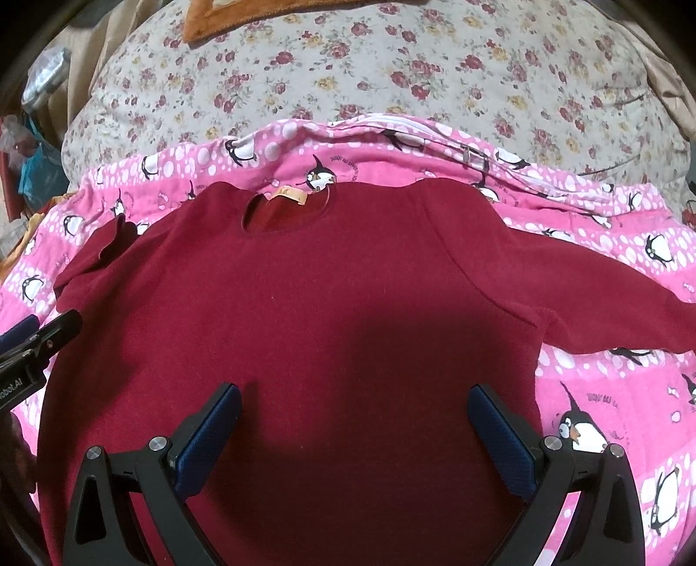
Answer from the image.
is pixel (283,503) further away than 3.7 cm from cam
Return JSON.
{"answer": true}

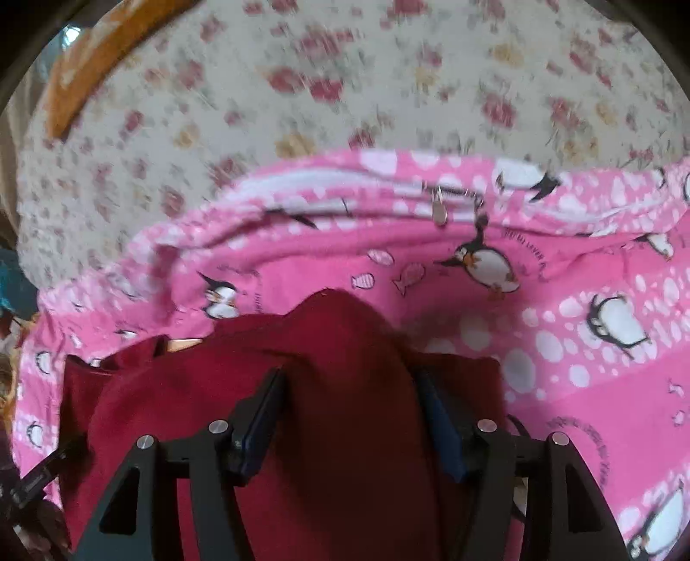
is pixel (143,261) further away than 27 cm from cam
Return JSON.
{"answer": false}

